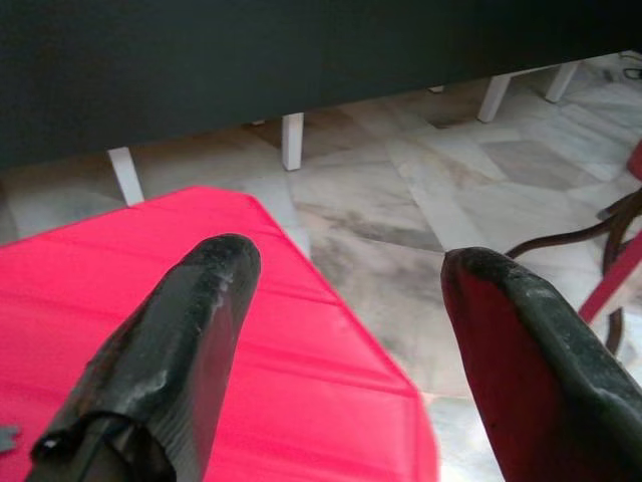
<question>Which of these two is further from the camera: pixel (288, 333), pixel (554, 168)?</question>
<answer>Pixel (554, 168)</answer>
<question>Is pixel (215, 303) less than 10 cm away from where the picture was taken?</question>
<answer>Yes</answer>
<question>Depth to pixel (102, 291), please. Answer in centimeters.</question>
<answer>Around 23.9 cm</answer>
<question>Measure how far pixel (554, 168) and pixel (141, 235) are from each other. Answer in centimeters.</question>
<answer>Around 122.0 cm</answer>
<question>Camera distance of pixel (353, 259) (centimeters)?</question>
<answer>Around 84.9 cm</answer>
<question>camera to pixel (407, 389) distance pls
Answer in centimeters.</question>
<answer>Around 21.3 cm</answer>
